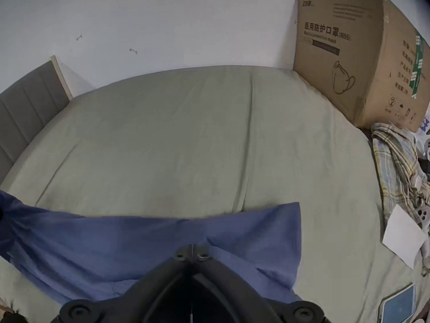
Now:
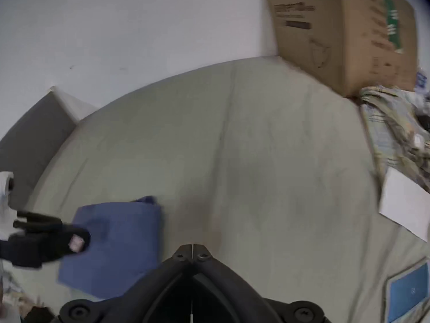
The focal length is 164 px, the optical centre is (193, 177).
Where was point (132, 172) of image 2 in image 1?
[137, 166]
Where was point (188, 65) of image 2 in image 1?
[202, 61]
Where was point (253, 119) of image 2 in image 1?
[276, 132]
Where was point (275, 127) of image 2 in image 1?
[298, 145]
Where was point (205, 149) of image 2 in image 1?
[227, 155]
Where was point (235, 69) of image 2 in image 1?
[252, 76]
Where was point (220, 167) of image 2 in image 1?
[246, 179]
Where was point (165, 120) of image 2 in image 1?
[177, 113]
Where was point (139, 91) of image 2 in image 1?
[145, 77]
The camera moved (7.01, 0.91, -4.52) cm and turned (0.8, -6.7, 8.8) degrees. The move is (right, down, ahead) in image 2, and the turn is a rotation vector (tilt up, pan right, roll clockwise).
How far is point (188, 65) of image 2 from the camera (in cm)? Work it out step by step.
Match in image 1: (202, 61)
Lens distortion: too large to triangulate
Estimated depth: about 81.9 cm
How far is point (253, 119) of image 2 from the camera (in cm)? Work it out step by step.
Match in image 1: (276, 132)
Lens distortion: too large to triangulate
Estimated depth: about 36.5 cm
